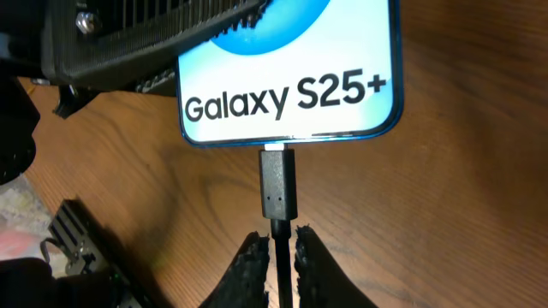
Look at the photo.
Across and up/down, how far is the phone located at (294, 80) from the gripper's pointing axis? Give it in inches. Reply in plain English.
The alignment correction needed for the phone located at (294, 80) in the tool frame is 0.3 inches right and 2.2 inches up.

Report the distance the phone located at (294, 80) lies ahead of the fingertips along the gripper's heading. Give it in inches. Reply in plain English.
The along-axis distance from the fingertips to the phone located at (294, 80) works out to 0.5 inches.

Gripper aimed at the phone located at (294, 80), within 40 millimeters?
no

